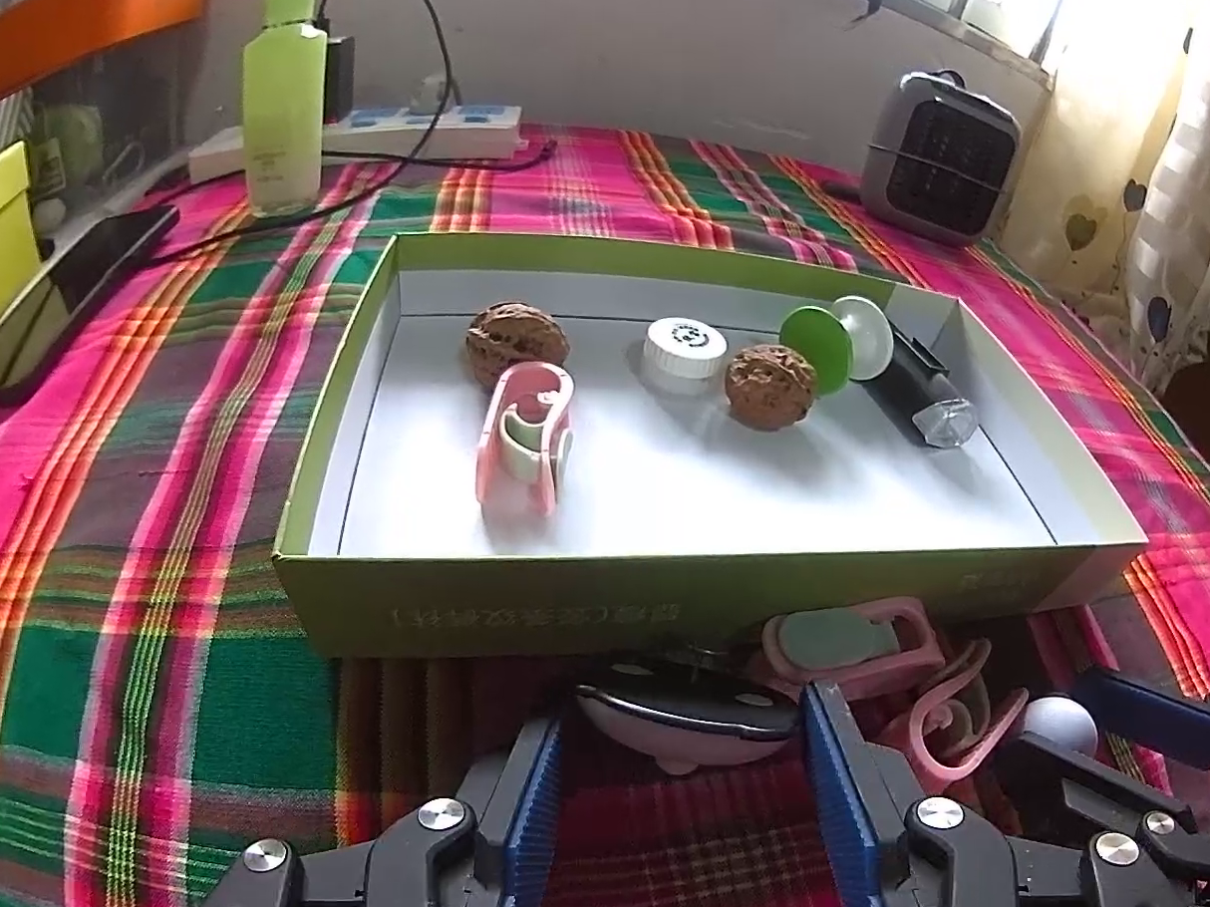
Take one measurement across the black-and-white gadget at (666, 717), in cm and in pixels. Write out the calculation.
Physical span ~ 3.8 cm
Endpoints: (575, 697), (786, 743)
Apparent span = sqrt((786 - 575)**2 + (743 - 697)**2) = 216 px
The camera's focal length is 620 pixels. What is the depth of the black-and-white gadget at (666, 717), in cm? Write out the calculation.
Depth = focal length * physical span / apparent span = 620 * 3.8 / 216 = 10.9 cm
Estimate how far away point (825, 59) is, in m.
0.481
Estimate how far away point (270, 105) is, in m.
0.202
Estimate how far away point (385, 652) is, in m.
0.119
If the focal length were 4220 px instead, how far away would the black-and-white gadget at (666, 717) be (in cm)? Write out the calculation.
Depth = focal length * physical span / apparent span = 4220 * 3.8 / 216 = 74.2 cm
